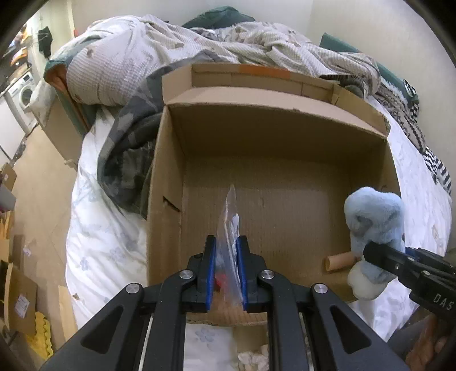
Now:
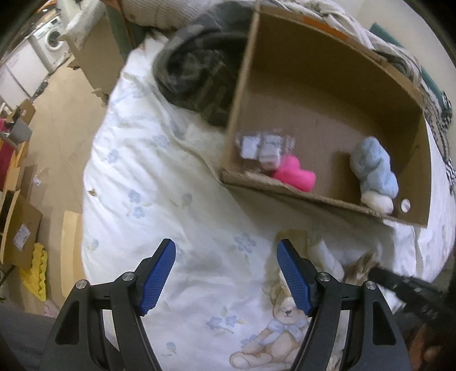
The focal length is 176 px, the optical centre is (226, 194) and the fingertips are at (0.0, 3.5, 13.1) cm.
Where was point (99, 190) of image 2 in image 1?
[80, 295]
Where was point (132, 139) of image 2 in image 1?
[94, 250]
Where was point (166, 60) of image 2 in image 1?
[102, 170]
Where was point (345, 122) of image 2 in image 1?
[297, 187]
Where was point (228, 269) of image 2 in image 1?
[197, 354]
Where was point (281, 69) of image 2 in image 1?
[217, 151]
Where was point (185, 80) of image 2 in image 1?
[124, 188]
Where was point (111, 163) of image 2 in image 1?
[84, 271]
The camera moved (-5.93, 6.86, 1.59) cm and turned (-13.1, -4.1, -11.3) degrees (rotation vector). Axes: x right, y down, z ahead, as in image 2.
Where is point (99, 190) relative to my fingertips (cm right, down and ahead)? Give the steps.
Match in image 1: (80, 295)
Lens distortion: too large to triangulate
Depth: about 17.8 cm
Right of the camera: about -15.9 cm
Down from the camera: about -0.4 cm
From the fingertips = (right, down, depth) - fingertips = (-15.9, -0.4, 17.8) - (0.0, 3.5, 13.1) = (-15.9, -3.9, 4.7) cm
Is that point where the fingertips would close? no
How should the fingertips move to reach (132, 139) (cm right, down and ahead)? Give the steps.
Match in image 1: (94, 250)
Lens distortion: too large to triangulate
Depth: about 19.8 cm
Right of the camera: about -12.3 cm
Down from the camera: about -7.2 cm
From the fingertips = (right, down, depth) - fingertips = (-12.3, -7.2, 19.8) - (0.0, 3.5, 13.1) = (-12.3, -10.7, 6.7) cm
Is that point where the fingertips would close? no
